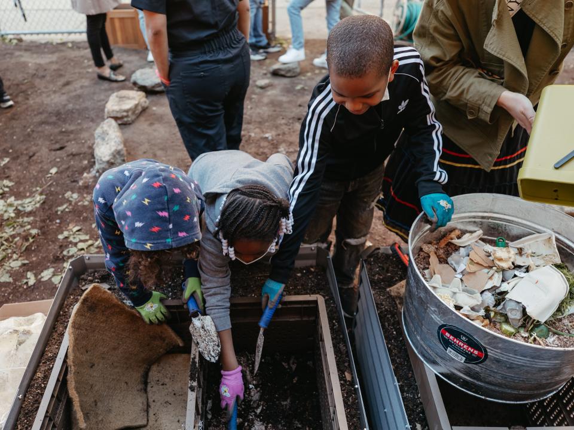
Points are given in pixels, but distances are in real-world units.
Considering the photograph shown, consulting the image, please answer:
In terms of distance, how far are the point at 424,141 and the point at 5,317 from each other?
2301 mm

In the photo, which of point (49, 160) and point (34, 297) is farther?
point (49, 160)

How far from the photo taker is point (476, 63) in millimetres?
1707

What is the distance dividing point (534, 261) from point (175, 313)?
1527 millimetres

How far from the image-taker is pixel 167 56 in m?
2.29

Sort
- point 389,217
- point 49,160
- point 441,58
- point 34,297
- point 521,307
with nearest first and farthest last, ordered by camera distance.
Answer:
point 521,307 → point 441,58 → point 389,217 → point 34,297 → point 49,160

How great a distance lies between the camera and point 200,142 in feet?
8.38

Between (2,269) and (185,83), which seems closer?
(185,83)

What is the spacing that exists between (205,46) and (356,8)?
20.2 ft

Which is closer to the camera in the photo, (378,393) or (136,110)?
(378,393)

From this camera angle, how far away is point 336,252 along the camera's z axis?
8.17ft

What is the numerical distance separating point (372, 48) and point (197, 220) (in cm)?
83

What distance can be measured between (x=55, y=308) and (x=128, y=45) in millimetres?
5351

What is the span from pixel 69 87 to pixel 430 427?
5.41 metres

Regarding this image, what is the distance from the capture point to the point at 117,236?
166 centimetres

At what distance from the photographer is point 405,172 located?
1.95 metres

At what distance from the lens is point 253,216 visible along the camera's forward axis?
4.75 feet

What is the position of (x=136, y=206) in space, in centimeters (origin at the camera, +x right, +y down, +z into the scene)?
(-50, -3, 138)

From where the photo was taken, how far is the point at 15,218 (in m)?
3.35

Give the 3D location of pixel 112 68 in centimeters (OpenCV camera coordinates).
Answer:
(-225, -190, 538)

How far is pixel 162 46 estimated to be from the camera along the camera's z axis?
2195mm

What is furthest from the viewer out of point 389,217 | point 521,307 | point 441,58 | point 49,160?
point 49,160

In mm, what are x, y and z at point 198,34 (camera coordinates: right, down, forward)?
(-482, -978, 2262)
